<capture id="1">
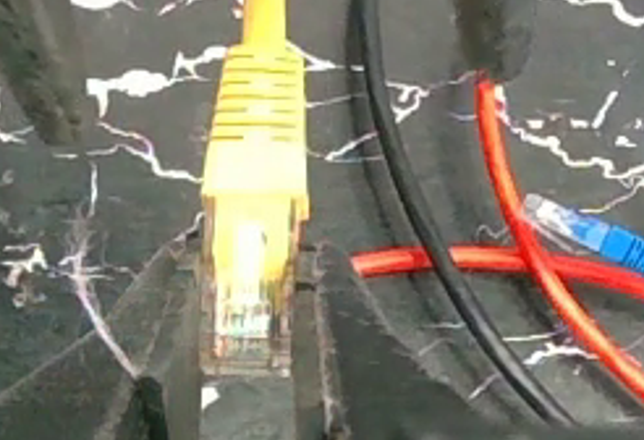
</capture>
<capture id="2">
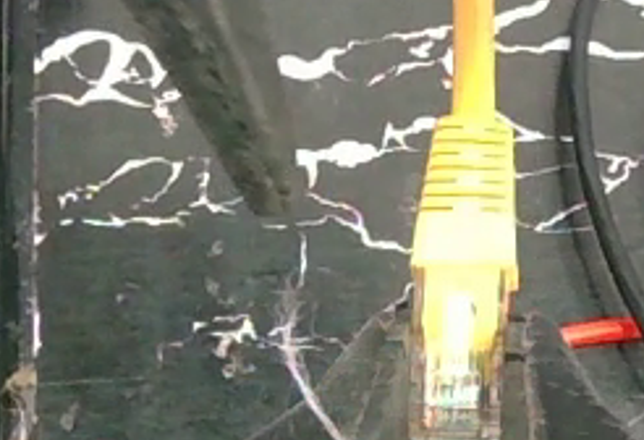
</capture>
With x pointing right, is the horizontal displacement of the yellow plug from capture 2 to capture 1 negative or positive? Negative.
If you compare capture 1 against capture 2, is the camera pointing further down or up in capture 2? Up.
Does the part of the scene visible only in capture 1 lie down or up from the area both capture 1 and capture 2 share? Down.
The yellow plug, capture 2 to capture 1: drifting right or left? Left.
